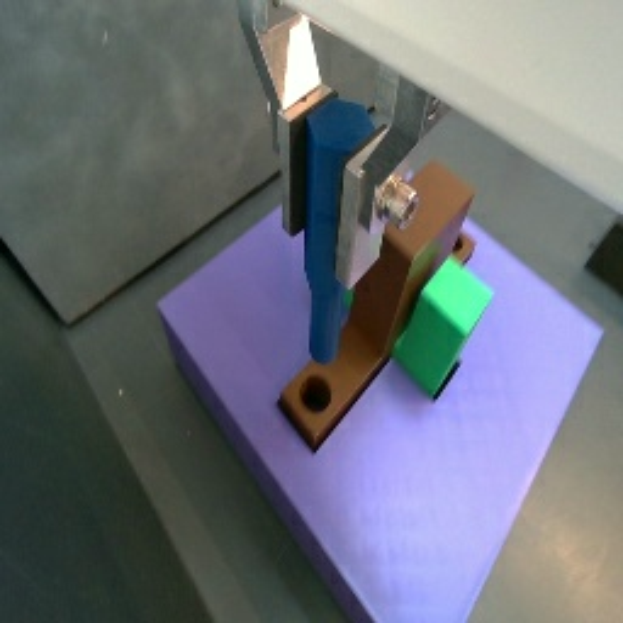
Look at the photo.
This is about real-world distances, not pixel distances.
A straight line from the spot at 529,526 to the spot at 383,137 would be 25.7 centimeters long.
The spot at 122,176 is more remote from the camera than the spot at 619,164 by 26.9 centimeters.
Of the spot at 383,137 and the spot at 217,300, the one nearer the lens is the spot at 383,137.
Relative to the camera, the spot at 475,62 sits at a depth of 6.2 centimeters.
